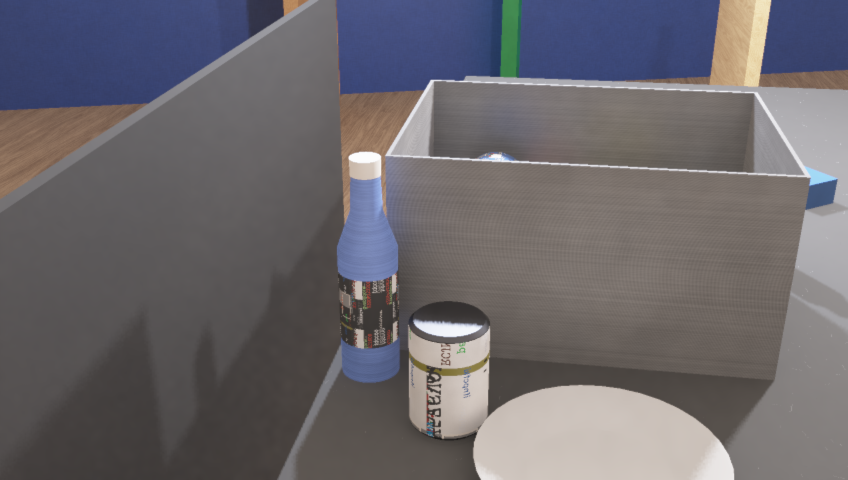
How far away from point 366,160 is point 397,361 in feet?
0.721

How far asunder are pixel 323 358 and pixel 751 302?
4.567ft

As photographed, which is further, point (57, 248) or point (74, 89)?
point (74, 89)

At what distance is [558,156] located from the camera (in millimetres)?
1194

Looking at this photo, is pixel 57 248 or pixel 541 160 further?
pixel 541 160

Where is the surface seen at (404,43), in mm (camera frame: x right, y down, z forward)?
(-94, -946, 4468)

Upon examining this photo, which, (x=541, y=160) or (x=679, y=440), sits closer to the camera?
(x=679, y=440)

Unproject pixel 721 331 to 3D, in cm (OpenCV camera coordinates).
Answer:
(29.9, 9.2, 93.3)

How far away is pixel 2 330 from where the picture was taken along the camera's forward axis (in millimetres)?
897

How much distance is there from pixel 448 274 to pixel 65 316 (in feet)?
1.385

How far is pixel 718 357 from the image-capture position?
94.5 centimetres

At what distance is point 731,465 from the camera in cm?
78.6

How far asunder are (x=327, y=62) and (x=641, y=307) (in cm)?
127.2

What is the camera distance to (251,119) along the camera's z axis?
1570mm

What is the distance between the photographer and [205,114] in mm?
1368

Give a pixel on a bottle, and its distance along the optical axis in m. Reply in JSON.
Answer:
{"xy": [368, 279], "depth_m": 0.895}

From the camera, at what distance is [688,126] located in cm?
115.2

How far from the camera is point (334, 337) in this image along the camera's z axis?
7.443 feet
